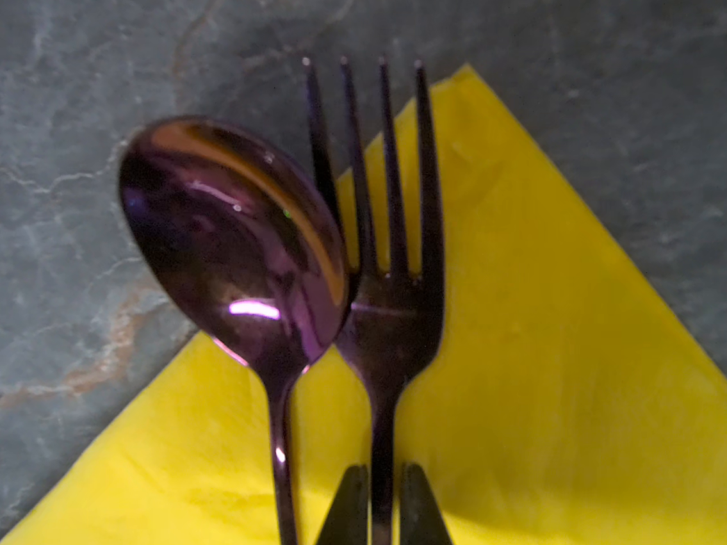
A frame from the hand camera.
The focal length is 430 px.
Query: to reach the spoon located at (234, 245) do the jaws go right?
Result: Nope.
Query: to reach the paper napkin located at (559, 405) do the jaws go right?
Result: Yep.
Query: The fork located at (388, 298) within 4in of the fingers' ends?
Result: Yep.
Query: Self-check: in my camera frame, up or down to aim at the paper napkin located at (559, 405)?
Result: up
